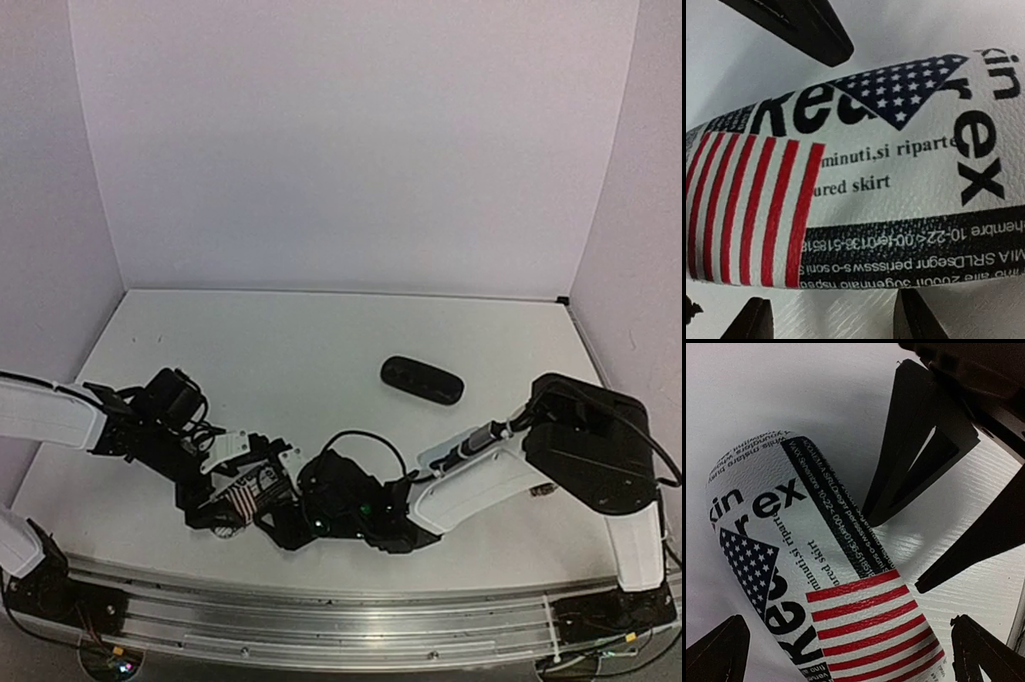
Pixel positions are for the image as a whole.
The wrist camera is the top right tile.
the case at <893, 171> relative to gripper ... 16 mm to the right; 48 mm up; 5 mm forward
